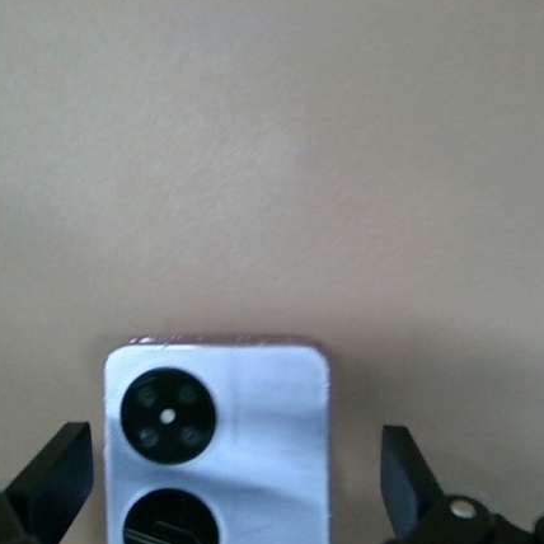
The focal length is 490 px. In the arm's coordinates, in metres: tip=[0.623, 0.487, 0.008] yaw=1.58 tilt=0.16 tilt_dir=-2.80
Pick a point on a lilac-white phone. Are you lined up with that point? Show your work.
Lilac-white phone: pixel (219, 453)
Where the gripper would land: (241, 437)
Error right in the image ~ -0.006 m
Error up in the image ~ -0.002 m
Image right, in the arm's axes = (cos(yaw), sin(yaw)) = (cos(1.58), sin(1.58)) = (-0.009, 1.000)
Image up, in the arm's axes = (-sin(yaw), cos(yaw)) = (-1.000, -0.009)
Move = error right * image right + error up * image up = -0.006 * (-0.009, 1.000) + (-0.002) * (-1.000, -0.009) = (0.002, -0.006) m
Target = tip + move = (0.623, 0.487) + (0.002, -0.006) = (0.625, 0.481) m
Distance to move = sqrt(0.002**2 + (-0.006)**2) = 0.006 m
Lined up (within 0.02 m)? 0.006 < 0.02, so yes
